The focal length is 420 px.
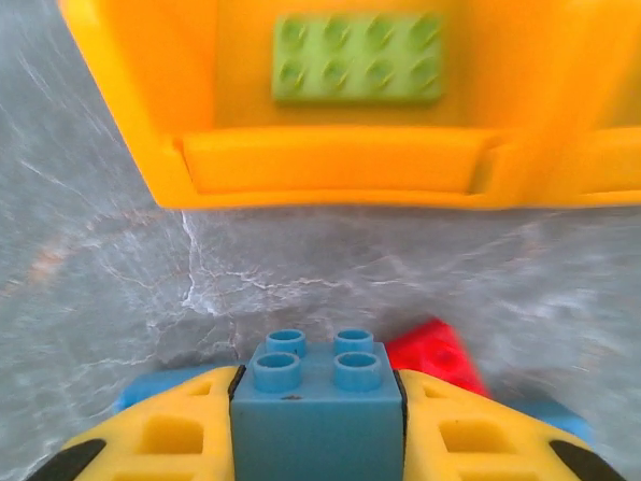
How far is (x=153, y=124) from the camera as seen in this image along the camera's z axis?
0.12 meters

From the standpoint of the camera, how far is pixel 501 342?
16.3 centimetres

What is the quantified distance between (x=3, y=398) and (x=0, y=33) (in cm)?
15.3

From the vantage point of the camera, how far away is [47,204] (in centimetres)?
17.4

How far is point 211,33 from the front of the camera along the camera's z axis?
159 millimetres

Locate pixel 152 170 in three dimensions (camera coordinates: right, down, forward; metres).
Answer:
(-0.052, -0.022, 0.129)

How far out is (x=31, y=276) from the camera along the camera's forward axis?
17.4 centimetres

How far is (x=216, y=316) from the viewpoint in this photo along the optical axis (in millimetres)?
169

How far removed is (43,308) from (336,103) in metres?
0.14

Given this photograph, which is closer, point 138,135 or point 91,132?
point 138,135

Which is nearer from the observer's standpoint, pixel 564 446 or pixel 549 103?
pixel 564 446

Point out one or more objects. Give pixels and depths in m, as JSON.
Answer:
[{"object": "counter", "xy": [73, 260], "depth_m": 0.173}, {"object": "orange bin", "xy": [331, 169], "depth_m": 0.129}, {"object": "red brick", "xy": [439, 352], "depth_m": 0.144}, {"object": "lime brick", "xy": [358, 59], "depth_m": 0.156}, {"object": "small blue four-stud brick", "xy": [316, 427], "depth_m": 0.070}]

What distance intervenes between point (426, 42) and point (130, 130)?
0.355 ft

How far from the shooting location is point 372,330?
16.6 centimetres

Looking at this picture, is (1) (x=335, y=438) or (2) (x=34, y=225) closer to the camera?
(1) (x=335, y=438)

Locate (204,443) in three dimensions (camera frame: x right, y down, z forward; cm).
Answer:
(-1.7, 3.0, 6.3)

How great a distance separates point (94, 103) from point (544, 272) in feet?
0.64

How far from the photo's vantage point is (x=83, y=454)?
0.06 metres
